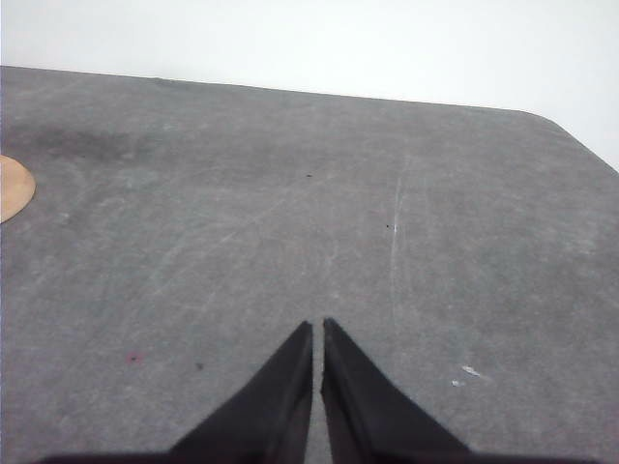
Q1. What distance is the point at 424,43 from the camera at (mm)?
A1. 652 mm.

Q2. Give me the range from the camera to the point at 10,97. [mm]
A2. 557 mm.

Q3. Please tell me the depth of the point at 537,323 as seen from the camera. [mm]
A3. 300 mm.

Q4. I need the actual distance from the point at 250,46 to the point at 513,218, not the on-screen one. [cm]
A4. 45.5 cm.

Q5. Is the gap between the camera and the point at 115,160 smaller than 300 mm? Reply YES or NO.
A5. NO.

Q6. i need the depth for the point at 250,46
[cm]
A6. 65.5 cm.

